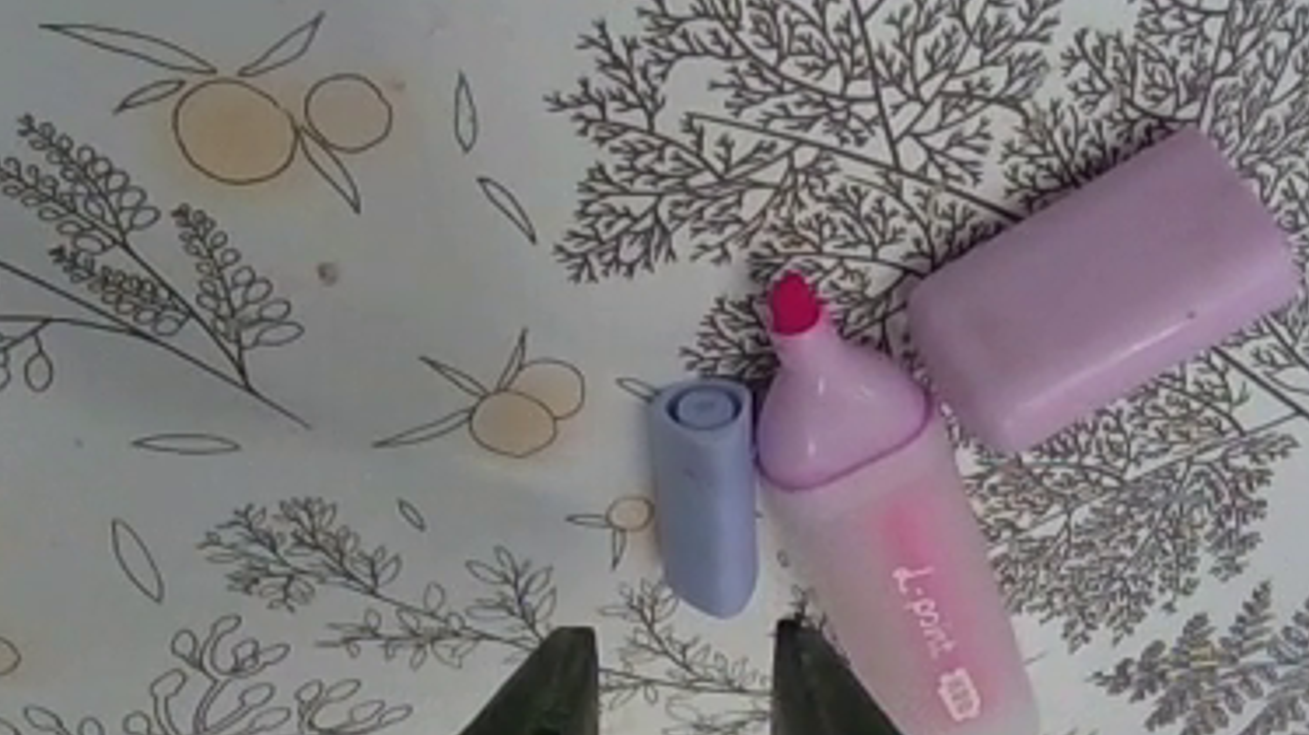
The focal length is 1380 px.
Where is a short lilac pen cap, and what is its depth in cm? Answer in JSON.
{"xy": [1160, 257], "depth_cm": 15.3}
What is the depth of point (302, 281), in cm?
14.5
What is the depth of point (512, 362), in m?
0.158
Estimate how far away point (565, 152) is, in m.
0.143
